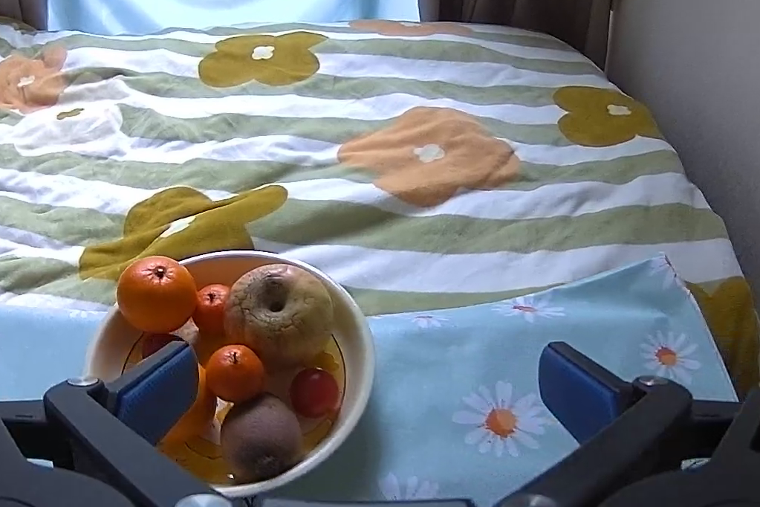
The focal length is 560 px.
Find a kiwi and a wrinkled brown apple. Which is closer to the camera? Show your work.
Kiwi: at (260, 433), depth ≈ 29.4 cm
Wrinkled brown apple: at (276, 308), depth ≈ 35.3 cm
Depths: 29.4 < 35.3
Answer: kiwi
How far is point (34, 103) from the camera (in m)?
1.052
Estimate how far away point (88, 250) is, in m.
0.722
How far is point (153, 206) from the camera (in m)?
0.804
